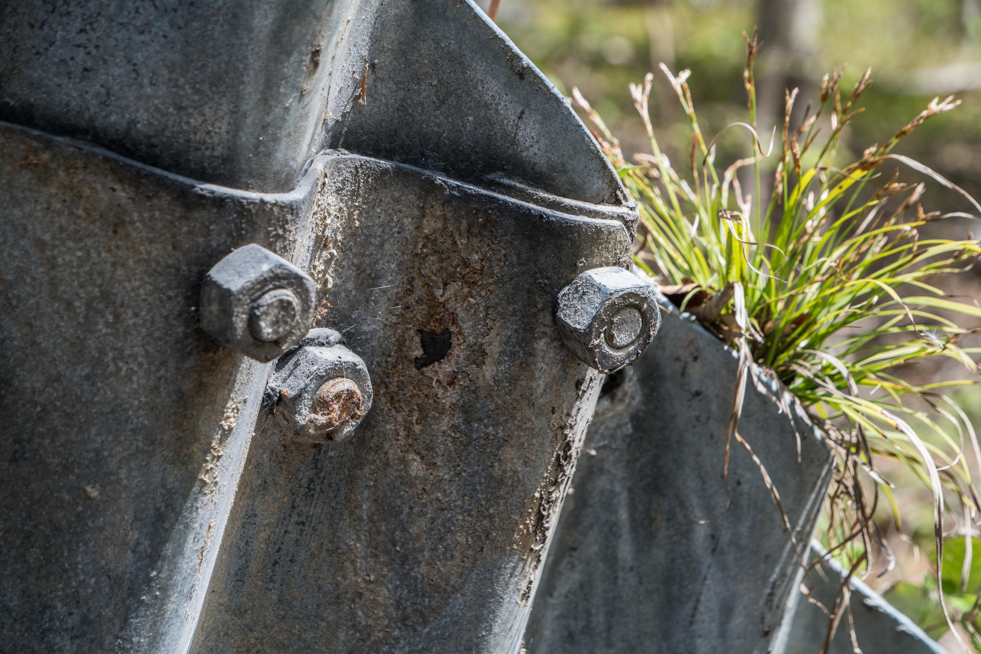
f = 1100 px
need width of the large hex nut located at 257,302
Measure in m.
0.033m
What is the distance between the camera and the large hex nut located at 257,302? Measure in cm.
34.8cm
